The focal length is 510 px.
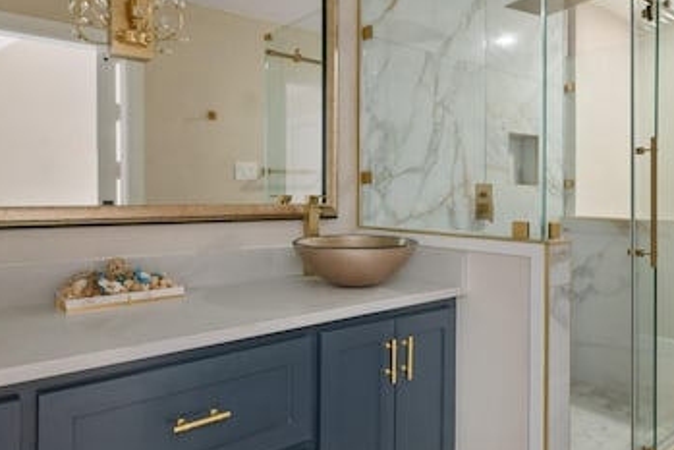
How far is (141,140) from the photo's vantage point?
163 centimetres

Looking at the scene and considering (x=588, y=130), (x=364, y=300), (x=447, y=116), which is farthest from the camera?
(x=588, y=130)

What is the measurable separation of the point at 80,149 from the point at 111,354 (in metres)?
0.74

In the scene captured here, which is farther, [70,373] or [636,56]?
[636,56]

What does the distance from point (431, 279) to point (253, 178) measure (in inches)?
29.1

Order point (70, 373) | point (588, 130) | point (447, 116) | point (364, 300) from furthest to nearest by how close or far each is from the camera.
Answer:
point (588, 130), point (447, 116), point (364, 300), point (70, 373)

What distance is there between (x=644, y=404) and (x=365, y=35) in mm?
2002

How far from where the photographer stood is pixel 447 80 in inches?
81.8

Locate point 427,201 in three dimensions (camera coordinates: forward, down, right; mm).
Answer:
(2038, -102, 368)

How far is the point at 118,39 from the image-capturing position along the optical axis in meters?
1.57

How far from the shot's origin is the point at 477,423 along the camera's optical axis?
5.66 feet

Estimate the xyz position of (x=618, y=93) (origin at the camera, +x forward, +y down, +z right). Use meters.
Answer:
(2.62, -0.71, 1.50)

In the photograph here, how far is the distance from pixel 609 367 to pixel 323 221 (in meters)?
1.73

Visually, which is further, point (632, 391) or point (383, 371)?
point (632, 391)

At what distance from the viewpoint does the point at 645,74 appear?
7.06ft

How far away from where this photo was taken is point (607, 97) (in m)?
2.78

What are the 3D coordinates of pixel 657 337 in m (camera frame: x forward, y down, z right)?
(2.35, 0.50, 1.46)

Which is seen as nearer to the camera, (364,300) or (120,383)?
(120,383)

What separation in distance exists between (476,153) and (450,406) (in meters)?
0.93

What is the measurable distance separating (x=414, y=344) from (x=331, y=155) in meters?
0.83

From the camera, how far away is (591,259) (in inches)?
108

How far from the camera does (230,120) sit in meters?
1.80

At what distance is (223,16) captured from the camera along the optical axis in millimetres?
1761
